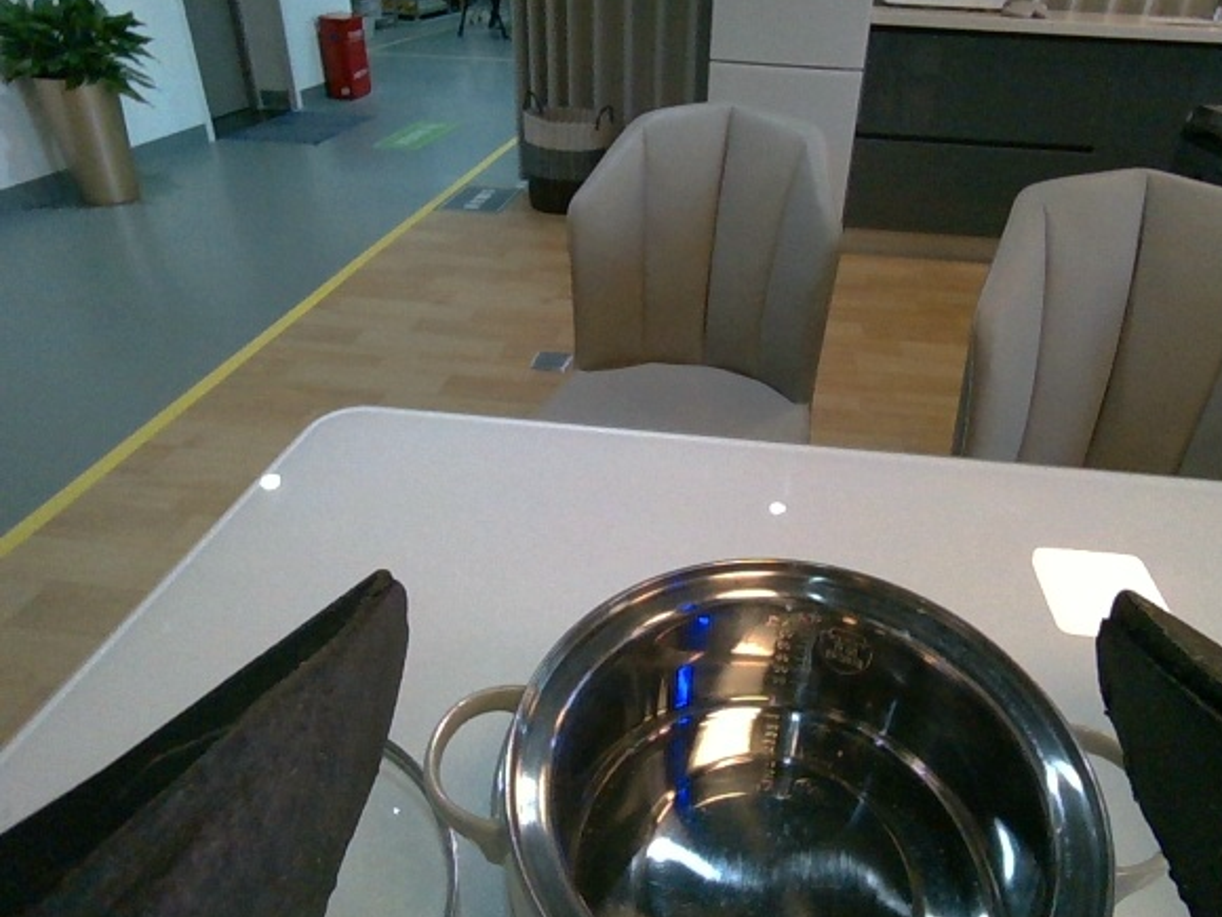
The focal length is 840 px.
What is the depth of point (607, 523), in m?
0.709
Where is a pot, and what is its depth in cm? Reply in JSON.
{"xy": [801, 578], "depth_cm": 42.8}
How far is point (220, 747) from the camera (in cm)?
6.9
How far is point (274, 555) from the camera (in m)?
0.659
